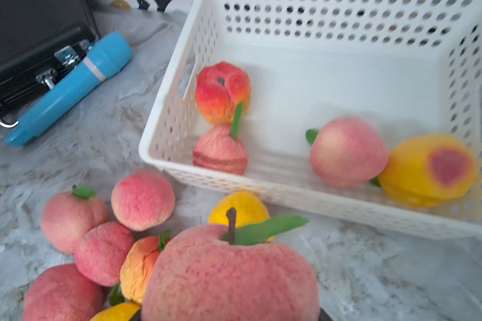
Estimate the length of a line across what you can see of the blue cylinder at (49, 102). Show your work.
True size ≈ 23.0 cm
Edges: (5, 138), (126, 41)
Size in the image = √((126 − 5)² + (138 − 41)²) = 155 px
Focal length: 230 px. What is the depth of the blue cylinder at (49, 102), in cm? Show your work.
Depth = focal length × true size ÷ size in the image = 230 × 23.0 ÷ 155 = 34.1 cm
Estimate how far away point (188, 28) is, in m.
0.27
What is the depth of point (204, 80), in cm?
27.0
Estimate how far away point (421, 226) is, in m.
0.20
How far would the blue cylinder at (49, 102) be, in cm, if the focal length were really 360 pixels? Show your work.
Depth = focal length × true size ÷ size in the image = 360 × 23.0 ÷ 155 = 53.4 cm
